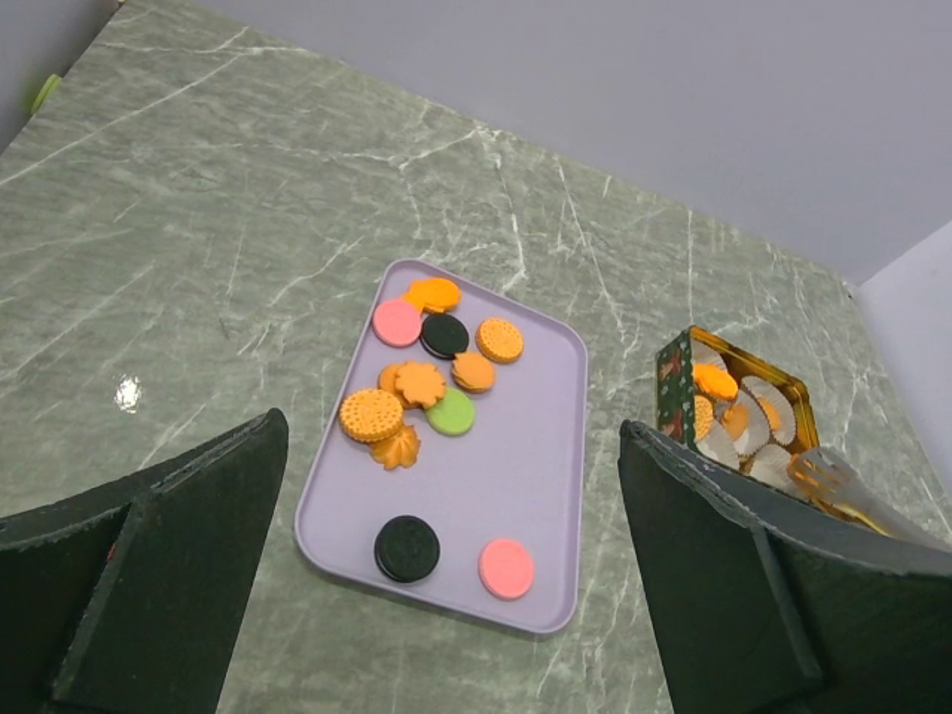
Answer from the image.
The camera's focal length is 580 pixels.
The orange cookie located at column 372, row 412 is roughly 5 cm across.
For the pink cookie located at column 394, row 320, the width is 4 cm.
The estimated width of the black cookie located at column 408, row 543 is 4 cm.
Seen from the camera, of the lilac rectangular plastic tray located at column 503, row 479 and the black cookie located at column 408, row 543 the further one is the lilac rectangular plastic tray.
